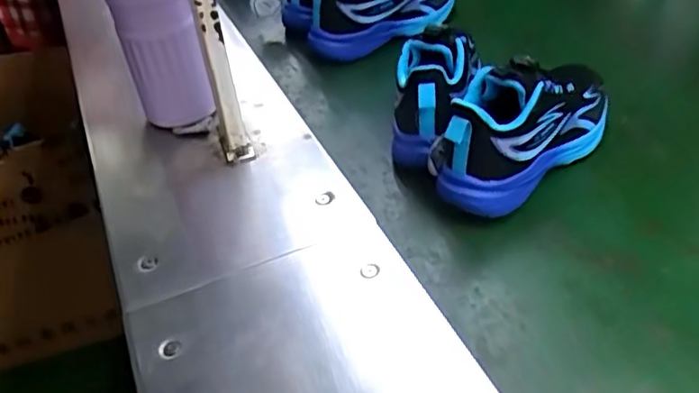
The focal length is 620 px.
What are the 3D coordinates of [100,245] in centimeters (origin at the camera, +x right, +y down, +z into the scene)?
(-48.5, 9.6, 121.5)

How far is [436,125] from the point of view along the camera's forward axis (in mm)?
634

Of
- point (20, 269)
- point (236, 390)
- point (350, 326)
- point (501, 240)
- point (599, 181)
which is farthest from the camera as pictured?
point (20, 269)

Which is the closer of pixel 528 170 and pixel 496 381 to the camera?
pixel 496 381

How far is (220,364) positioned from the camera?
48.7 cm

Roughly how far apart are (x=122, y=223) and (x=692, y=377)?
535 mm

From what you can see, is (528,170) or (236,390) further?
(528,170)

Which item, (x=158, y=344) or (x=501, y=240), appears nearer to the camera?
(x=158, y=344)

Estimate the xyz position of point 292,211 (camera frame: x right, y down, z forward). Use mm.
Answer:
(-55, 14, 600)

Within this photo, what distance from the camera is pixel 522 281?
53.9 cm

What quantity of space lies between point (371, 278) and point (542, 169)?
0.21m

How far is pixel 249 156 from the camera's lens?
683mm

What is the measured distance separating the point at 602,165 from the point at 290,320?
37.6cm

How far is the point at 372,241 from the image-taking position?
0.56m

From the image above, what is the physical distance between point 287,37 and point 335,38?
0.13 meters

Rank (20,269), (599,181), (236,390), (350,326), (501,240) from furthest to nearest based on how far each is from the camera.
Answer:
(20,269)
(599,181)
(501,240)
(350,326)
(236,390)

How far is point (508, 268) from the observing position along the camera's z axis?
55.3 cm

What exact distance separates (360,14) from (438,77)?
0.895ft

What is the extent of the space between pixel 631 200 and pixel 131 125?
22.98 inches

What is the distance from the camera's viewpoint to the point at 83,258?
48.17 inches

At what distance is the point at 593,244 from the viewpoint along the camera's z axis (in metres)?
0.57

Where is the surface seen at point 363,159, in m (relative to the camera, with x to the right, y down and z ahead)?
(0.016, -0.043, 0.710)

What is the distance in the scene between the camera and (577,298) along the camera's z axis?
52.8 cm
